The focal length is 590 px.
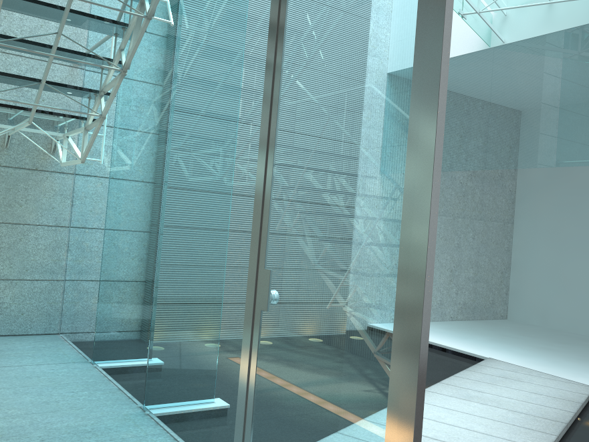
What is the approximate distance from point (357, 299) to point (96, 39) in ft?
11.3

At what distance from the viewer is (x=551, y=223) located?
7.04m

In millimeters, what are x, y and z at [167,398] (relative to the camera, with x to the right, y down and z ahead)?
(-572, 797, 2696)

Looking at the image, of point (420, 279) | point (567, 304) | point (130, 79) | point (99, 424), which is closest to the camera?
point (420, 279)

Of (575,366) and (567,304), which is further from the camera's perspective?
(567,304)

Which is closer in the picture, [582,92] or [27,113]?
[27,113]

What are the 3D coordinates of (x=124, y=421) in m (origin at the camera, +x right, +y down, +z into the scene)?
(-0.78, 0.92, 2.76)

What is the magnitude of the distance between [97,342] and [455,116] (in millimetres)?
3632

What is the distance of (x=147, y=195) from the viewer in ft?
10.2

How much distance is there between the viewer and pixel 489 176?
23.6 ft

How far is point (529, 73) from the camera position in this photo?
4781mm

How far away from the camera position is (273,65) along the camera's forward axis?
2104mm

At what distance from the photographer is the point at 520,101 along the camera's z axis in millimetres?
4838

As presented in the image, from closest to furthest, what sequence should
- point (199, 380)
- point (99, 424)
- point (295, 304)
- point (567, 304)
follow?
1. point (295, 304)
2. point (199, 380)
3. point (99, 424)
4. point (567, 304)

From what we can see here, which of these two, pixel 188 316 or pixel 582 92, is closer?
pixel 188 316

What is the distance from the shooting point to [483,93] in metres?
5.16

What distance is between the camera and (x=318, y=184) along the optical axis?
1831 millimetres

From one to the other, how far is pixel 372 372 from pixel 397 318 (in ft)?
0.57

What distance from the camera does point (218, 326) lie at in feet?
7.64

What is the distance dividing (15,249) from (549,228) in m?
5.77

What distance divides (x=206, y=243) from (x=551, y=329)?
561 cm

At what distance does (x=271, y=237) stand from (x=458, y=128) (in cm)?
379

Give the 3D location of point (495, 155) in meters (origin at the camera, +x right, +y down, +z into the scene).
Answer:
(1.71, -0.56, 5.01)
